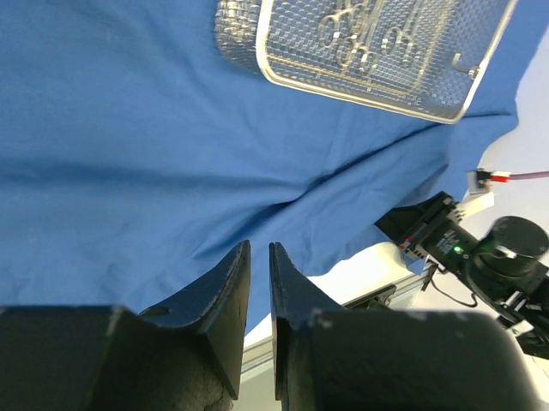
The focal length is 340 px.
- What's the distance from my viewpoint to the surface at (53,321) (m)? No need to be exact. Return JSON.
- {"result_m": 0.03}
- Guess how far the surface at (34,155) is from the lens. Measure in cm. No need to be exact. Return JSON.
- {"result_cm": 22}
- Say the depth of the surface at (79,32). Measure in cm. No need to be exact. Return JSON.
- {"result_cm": 20}
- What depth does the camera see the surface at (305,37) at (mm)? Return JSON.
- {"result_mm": 307}
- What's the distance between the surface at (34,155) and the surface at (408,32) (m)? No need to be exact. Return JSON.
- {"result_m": 0.40}
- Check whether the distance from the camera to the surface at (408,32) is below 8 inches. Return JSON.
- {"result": false}
